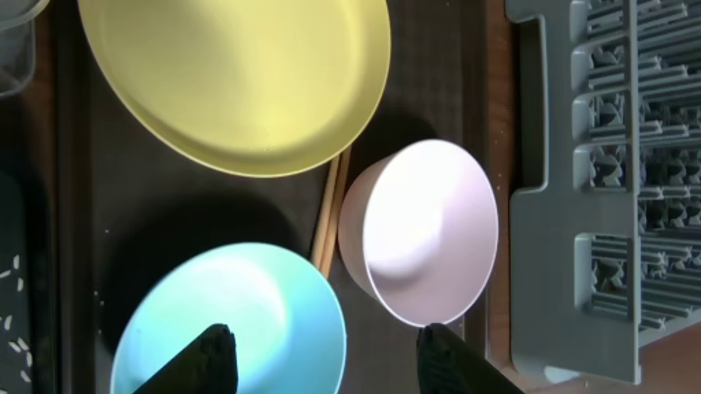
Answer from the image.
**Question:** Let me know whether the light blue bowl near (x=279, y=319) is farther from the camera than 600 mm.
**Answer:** no

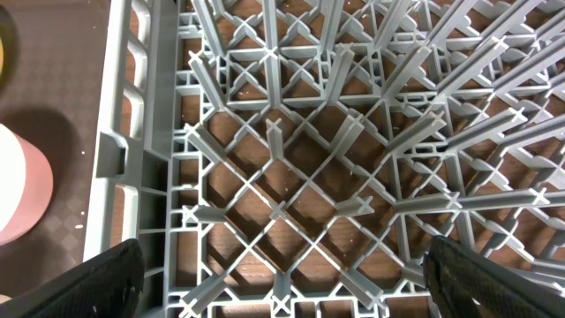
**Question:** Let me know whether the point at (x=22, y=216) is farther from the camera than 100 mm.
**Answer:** yes

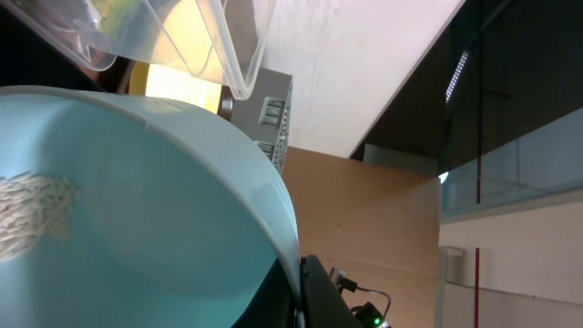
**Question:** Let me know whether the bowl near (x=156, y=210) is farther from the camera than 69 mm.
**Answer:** yes

